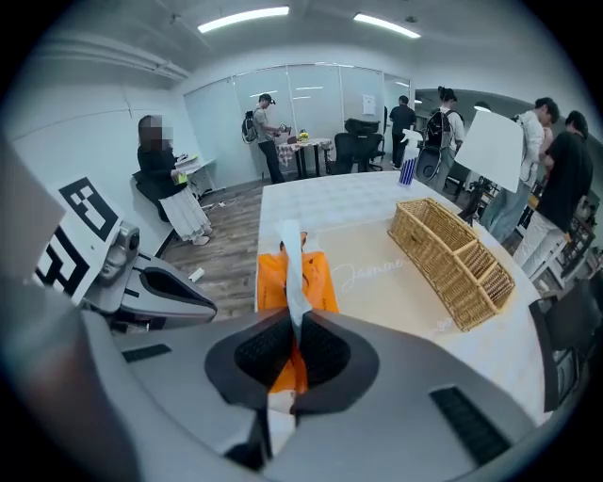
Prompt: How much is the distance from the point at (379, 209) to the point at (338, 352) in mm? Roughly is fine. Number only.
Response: 483

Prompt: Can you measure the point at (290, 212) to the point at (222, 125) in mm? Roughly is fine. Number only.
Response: 3114

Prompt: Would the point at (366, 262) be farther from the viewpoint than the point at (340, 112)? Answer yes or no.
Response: No

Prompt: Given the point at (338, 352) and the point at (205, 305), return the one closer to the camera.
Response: point at (338, 352)

